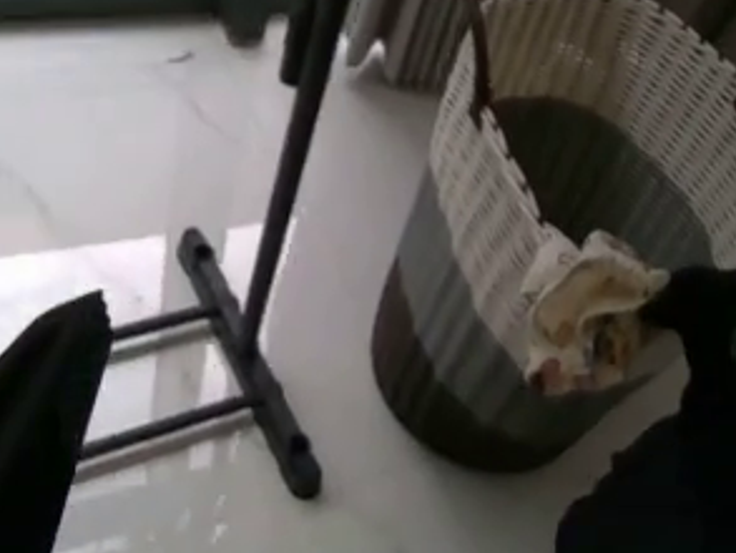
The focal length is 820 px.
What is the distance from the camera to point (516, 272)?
72.2 centimetres

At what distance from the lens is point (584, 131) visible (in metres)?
1.09

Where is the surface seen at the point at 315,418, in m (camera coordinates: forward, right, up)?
(1.011, -0.067, -0.178)

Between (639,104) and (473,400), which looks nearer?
(473,400)

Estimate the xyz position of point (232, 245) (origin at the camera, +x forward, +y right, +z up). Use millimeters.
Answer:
(1150, -191, 42)

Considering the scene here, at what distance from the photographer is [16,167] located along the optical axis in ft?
3.68

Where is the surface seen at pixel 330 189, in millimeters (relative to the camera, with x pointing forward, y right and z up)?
(1278, -61, 130)

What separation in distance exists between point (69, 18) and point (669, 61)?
912mm

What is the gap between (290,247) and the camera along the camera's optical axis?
118.1 cm

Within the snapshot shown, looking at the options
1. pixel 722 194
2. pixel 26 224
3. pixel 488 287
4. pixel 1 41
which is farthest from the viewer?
pixel 1 41

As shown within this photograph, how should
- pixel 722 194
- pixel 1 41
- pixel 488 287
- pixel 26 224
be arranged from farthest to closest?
pixel 1 41, pixel 26 224, pixel 722 194, pixel 488 287

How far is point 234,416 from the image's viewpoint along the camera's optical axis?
0.98 m

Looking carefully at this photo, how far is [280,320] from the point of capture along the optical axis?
1.09 meters

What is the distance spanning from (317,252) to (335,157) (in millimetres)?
209

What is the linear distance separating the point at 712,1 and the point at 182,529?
1.41 metres

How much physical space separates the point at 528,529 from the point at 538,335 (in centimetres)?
46.3

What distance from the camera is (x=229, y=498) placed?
91.0cm

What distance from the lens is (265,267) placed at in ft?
2.93

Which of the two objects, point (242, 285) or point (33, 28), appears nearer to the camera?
point (242, 285)

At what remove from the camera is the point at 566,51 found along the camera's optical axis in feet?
3.40

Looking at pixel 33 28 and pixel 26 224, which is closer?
pixel 26 224

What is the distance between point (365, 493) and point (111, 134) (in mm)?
648
